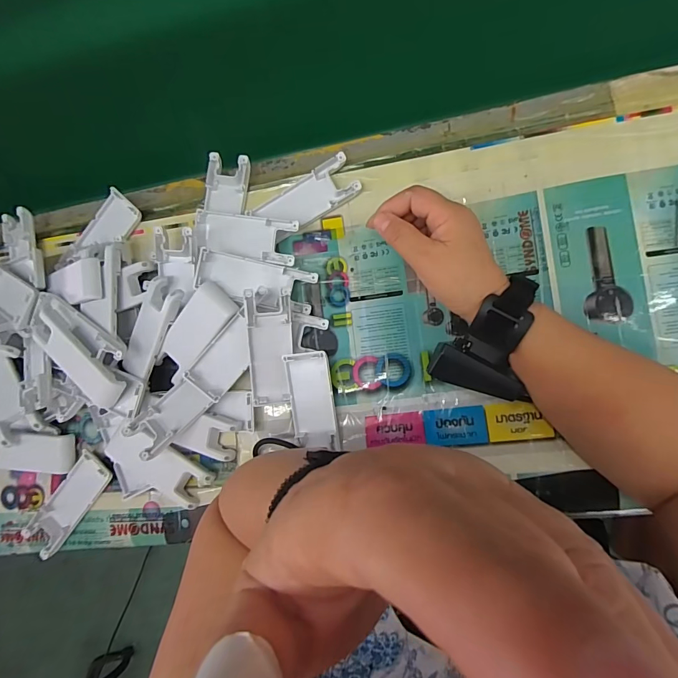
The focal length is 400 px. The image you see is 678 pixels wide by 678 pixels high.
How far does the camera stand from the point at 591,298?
32.6 cm

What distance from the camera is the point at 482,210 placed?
0.35 meters

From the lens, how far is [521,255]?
341 mm

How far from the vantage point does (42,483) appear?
0.41 meters

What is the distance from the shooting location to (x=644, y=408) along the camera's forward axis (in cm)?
25.1

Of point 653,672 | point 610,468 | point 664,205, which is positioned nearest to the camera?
point 653,672

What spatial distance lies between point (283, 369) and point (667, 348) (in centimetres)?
31.1

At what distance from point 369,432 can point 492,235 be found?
0.21 m

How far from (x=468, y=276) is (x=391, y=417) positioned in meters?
0.14

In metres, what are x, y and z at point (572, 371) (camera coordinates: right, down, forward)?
(0.158, 0.022, 0.268)

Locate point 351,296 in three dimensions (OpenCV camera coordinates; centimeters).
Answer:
(1.2, -4.0, 36.7)

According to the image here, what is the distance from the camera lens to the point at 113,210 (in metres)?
0.40

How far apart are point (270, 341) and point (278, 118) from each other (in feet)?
1.79

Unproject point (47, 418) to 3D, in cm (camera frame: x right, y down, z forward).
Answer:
(-29.1, 7.9, 39.4)

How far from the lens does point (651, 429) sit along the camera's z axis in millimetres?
251

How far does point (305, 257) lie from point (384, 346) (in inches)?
4.45

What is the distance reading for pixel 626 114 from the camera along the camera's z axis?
32.8cm

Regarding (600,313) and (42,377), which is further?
(42,377)

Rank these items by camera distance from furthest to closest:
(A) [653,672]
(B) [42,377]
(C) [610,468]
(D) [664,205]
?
(B) [42,377] > (D) [664,205] > (C) [610,468] > (A) [653,672]

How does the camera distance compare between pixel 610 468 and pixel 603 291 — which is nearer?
pixel 610 468

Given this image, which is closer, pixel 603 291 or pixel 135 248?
pixel 603 291

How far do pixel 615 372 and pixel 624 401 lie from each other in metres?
0.02

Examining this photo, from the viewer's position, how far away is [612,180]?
0.33 meters
